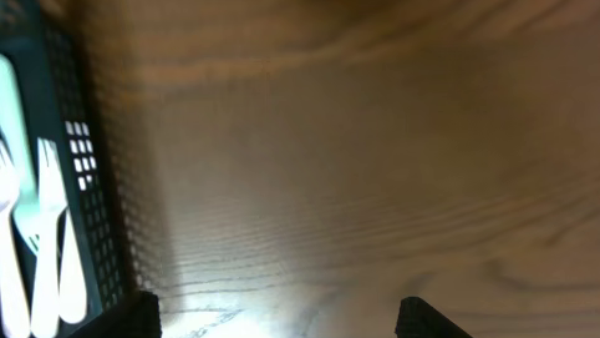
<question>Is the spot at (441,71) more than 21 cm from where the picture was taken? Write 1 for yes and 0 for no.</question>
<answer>1</answer>
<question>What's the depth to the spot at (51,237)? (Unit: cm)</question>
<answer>29.0</answer>
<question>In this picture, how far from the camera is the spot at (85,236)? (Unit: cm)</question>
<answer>22.7</answer>
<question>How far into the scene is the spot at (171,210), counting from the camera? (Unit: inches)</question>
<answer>12.4</answer>
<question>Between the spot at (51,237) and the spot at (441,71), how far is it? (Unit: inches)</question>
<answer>12.9</answer>
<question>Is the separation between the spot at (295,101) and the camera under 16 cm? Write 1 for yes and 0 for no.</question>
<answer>0</answer>
